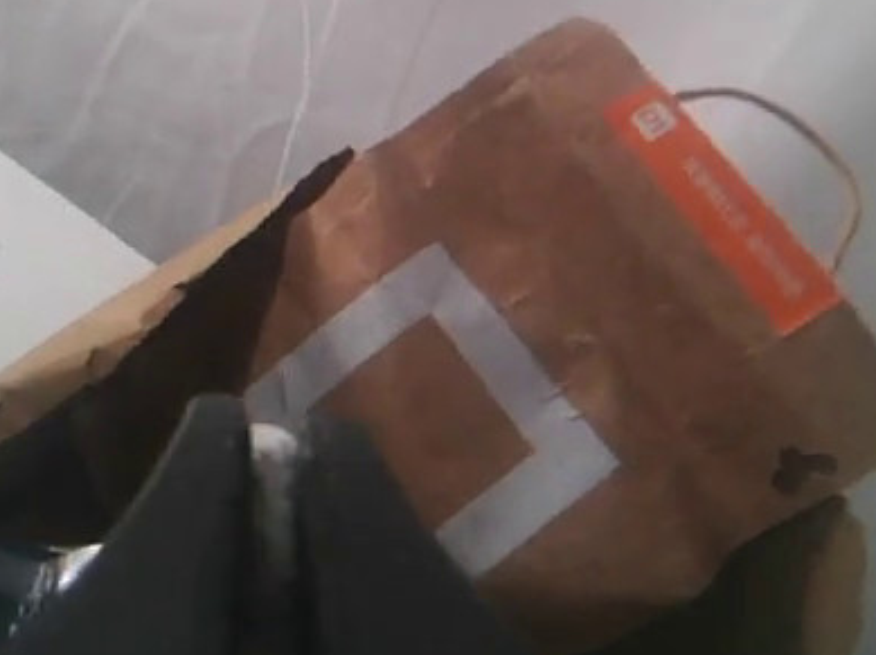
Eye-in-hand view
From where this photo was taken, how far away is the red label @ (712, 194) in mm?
258

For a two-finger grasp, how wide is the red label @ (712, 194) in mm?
16

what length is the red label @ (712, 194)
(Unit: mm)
64

